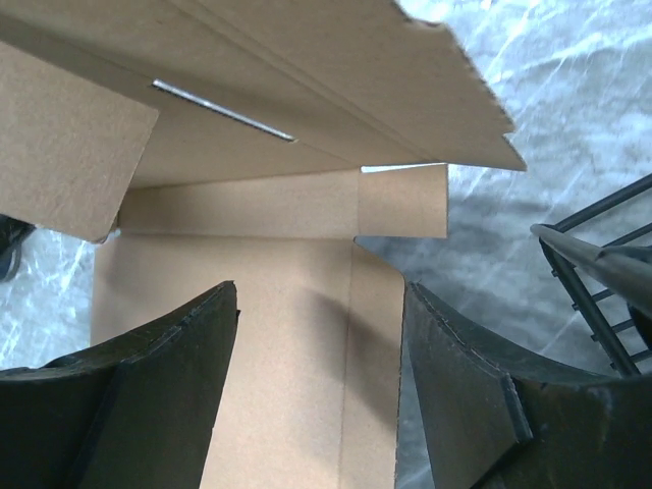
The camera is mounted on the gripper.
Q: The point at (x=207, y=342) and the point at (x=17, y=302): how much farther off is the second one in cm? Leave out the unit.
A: 23.9
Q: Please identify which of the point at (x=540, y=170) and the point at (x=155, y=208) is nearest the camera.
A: point at (x=540, y=170)
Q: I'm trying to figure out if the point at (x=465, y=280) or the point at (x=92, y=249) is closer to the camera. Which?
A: point at (x=465, y=280)
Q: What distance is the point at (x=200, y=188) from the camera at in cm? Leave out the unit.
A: 24.0
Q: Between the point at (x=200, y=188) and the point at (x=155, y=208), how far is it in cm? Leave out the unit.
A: 4.8
